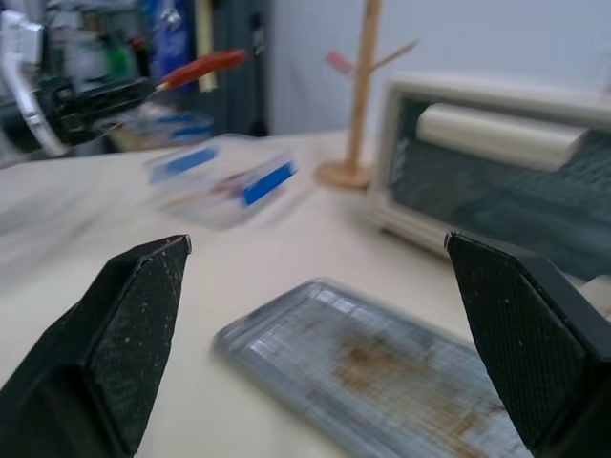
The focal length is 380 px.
Q1. I need to know which of the surface at (136, 317) and the surface at (343, 169) is farther from the camera.
A1. surface at (343, 169)

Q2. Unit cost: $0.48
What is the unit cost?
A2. The unit cost is $0.48.

Q3. Tell me the distance from the viewpoint to the tray at (287, 335). [mm]
A3. 290

Q4. How far from the camera would you say the surface at (354, 411) is (mm)?
A4. 229

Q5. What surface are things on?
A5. They are on a pale, off-white tabletop.

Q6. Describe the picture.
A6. A robot's gripper faces a stained metal tray on a pale table, with a toaster oven, a wooden stand and clear plastic containers behind it, and another gripper holding a reddish object at the upper left.

Q7. How long would a straight line from the tray at (287, 335) to the surface at (136, 274) be (mm)?
A7. 232

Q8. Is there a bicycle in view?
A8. No, there is no bicycle in view.

